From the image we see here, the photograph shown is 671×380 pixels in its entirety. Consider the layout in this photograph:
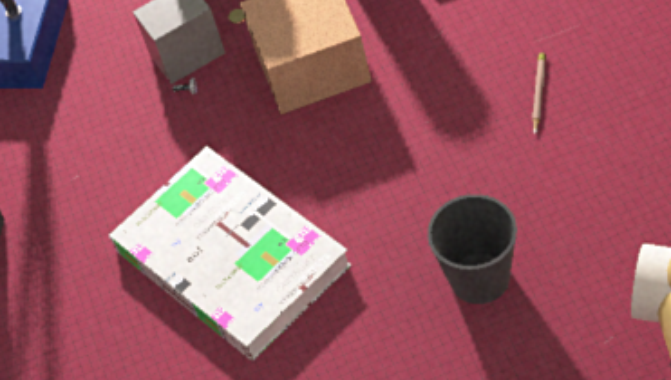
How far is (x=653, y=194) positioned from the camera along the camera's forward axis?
58.55 inches

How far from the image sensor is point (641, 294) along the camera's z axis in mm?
1289

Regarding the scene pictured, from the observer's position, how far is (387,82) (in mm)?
1610

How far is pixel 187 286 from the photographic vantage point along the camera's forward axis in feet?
4.85

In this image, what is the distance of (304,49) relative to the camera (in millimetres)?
1559

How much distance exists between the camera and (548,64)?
5.220 ft

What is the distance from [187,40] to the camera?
5.325ft

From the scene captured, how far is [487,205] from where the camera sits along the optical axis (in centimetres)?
142.6

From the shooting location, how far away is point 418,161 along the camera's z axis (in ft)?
5.08
